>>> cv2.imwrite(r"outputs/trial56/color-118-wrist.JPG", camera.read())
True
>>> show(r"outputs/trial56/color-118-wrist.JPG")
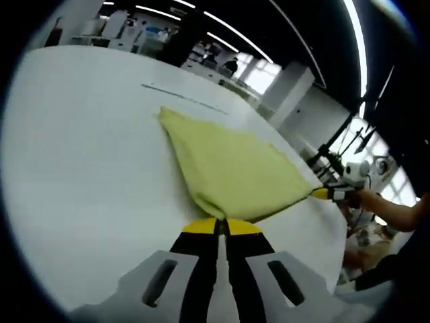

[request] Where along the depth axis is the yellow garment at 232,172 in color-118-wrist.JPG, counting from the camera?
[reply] 201 mm
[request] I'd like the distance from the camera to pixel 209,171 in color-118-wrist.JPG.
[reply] 173 mm
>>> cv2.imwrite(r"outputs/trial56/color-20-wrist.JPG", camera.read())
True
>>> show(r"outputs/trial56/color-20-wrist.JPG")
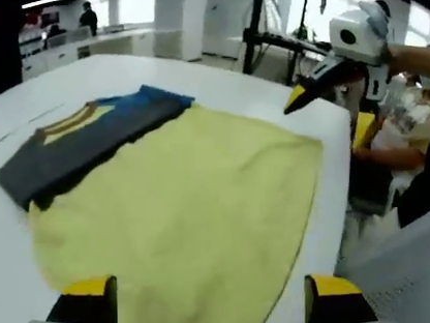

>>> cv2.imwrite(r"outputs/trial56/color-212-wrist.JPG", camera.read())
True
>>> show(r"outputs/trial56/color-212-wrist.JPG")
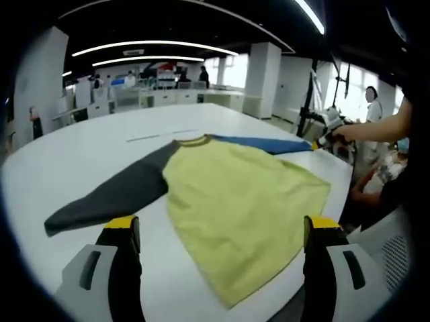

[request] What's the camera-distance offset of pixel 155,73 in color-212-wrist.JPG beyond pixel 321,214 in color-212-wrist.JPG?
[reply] 4535 mm
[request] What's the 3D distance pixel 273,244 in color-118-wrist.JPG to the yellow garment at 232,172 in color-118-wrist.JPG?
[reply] 115 mm
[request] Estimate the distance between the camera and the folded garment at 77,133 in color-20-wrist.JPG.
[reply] 292 mm
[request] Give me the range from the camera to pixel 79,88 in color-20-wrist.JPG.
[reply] 490 mm
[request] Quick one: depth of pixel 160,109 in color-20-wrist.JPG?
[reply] 361 mm
